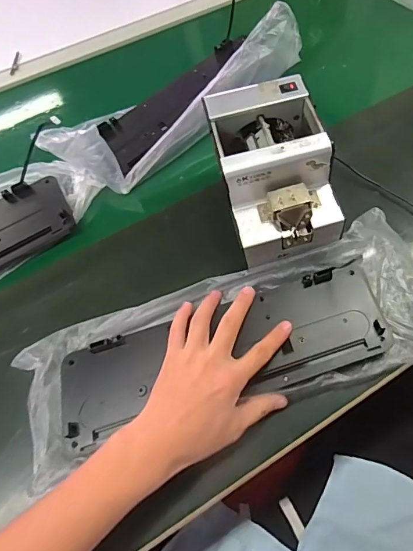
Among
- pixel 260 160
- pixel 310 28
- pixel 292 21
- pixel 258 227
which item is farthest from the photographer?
pixel 310 28

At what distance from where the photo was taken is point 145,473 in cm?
40.2

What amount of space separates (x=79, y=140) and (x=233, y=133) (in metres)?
0.21

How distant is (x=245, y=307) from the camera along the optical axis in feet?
1.56

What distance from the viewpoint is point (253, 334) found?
1.572ft

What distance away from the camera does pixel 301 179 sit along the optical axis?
18.09 inches

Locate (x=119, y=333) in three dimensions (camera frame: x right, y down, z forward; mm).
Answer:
(-96, 63, 507)

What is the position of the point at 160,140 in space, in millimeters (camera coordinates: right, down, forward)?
(-67, -197, 588)

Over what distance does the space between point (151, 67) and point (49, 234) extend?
82.0cm

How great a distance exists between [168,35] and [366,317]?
3.489 feet

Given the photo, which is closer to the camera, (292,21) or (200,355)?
(200,355)

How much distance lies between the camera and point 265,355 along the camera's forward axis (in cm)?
44.9

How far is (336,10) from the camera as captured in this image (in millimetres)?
831

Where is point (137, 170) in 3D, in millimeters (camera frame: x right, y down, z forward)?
(-98, -154, 596)

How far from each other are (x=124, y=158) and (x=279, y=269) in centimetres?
29.8

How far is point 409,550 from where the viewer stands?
478mm

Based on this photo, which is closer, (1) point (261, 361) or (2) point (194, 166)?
(1) point (261, 361)

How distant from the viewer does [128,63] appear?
114.2 cm

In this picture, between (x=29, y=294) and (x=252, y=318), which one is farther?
(x=29, y=294)

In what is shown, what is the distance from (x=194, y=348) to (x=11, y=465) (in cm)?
23.0

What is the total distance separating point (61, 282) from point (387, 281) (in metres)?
0.41

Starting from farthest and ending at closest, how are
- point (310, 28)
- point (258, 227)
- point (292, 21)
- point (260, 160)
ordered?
1. point (310, 28)
2. point (292, 21)
3. point (258, 227)
4. point (260, 160)

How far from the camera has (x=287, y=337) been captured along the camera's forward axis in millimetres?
465
